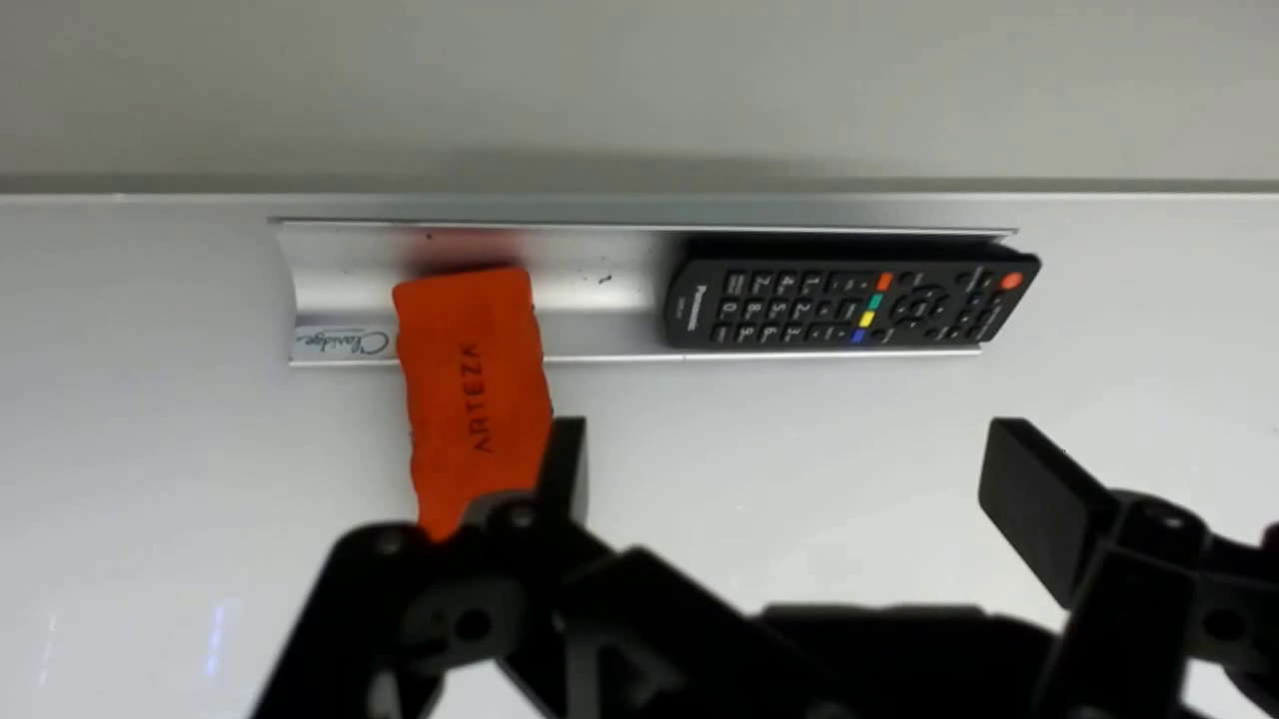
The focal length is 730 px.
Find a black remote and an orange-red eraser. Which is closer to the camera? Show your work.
Black remote: pixel (849, 300), depth ≈ 31.4 cm
Orange-red eraser: pixel (475, 379), depth ≈ 26.0 cm
Depths: 26.0 < 31.4
Closer: orange-red eraser
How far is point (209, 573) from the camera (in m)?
0.32
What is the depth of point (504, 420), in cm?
26.1
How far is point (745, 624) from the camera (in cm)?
8.6
